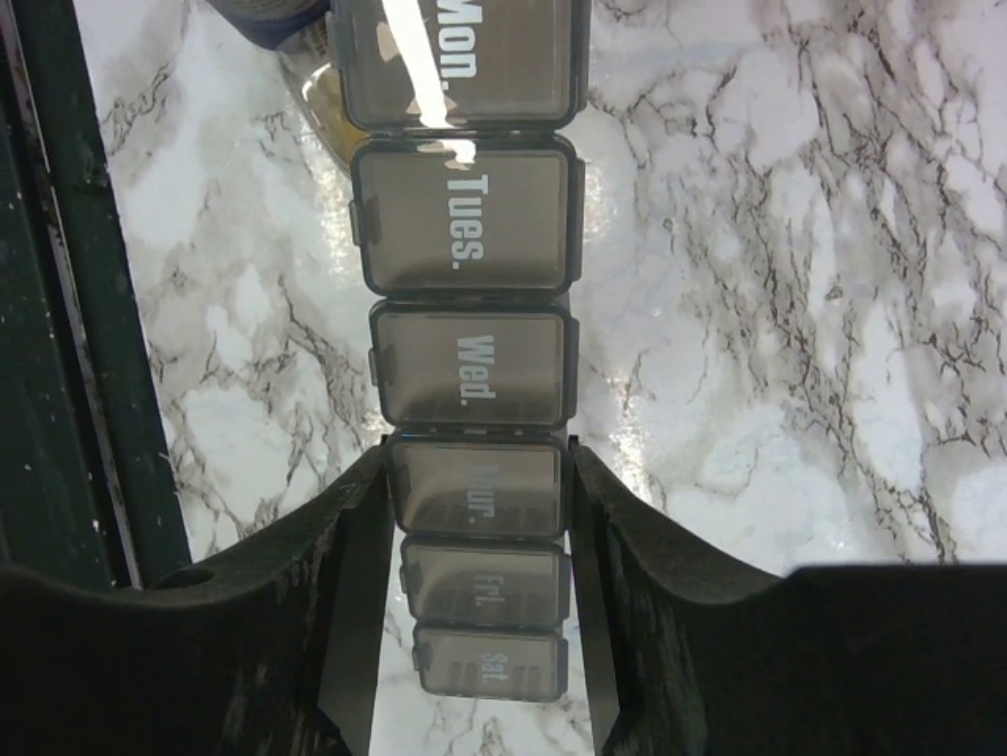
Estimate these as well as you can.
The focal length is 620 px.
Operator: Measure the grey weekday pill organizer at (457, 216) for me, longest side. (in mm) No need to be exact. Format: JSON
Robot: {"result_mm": 41}
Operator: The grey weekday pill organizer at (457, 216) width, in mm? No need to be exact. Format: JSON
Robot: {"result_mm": 27}
